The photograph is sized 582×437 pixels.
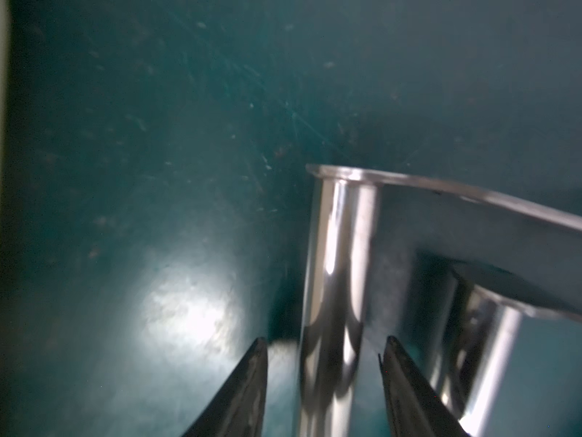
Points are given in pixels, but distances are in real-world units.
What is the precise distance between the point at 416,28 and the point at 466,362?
0.118 m

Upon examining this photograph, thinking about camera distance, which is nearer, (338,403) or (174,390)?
(338,403)

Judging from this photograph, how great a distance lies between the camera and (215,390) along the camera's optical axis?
4.27 inches

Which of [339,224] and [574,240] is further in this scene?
[574,240]

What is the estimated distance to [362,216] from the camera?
0.068m

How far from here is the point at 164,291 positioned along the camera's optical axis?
10.0cm

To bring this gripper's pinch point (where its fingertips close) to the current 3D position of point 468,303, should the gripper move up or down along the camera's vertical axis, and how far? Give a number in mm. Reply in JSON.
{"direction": "up", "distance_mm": 20}

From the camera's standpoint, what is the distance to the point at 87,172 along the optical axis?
3.67 inches

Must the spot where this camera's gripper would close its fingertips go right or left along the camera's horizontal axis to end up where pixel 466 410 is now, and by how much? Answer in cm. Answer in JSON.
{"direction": "right", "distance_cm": 5.3}

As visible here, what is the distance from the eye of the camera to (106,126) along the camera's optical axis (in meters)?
0.091

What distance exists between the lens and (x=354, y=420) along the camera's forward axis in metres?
0.112

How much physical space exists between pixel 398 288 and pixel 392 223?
2.7 cm

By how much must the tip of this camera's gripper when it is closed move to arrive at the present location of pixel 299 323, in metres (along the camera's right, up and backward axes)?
(-0.008, 0.008, -0.008)

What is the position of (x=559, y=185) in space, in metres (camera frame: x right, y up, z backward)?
(0.121, 0.014, -0.096)

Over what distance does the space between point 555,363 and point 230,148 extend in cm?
18.3

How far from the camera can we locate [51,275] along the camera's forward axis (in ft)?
0.326

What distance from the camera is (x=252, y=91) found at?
8.9 centimetres

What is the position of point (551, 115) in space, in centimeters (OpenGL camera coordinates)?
(11.2, 4.1, -9.1)

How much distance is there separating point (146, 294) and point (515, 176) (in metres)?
0.158

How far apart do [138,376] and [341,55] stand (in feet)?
0.457

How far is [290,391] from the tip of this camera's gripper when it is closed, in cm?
2.8

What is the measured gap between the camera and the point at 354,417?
4.42 inches

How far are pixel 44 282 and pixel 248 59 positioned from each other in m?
0.104

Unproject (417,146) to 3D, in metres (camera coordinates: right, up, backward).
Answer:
(0.051, 0.027, -0.093)
